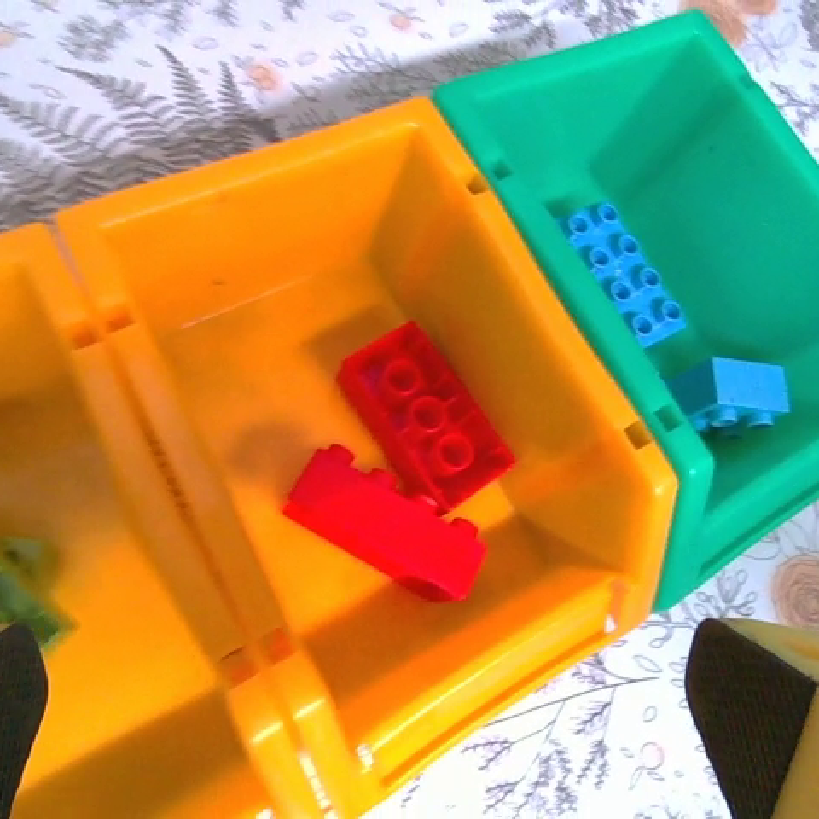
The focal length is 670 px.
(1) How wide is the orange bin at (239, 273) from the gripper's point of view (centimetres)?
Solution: ~12.0 cm
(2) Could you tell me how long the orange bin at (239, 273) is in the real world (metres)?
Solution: ~0.178 m
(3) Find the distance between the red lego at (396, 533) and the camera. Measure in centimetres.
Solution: ~20.8 cm
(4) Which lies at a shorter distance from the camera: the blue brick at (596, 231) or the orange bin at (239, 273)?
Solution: The orange bin
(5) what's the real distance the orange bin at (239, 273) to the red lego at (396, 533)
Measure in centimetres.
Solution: ~10.4 cm
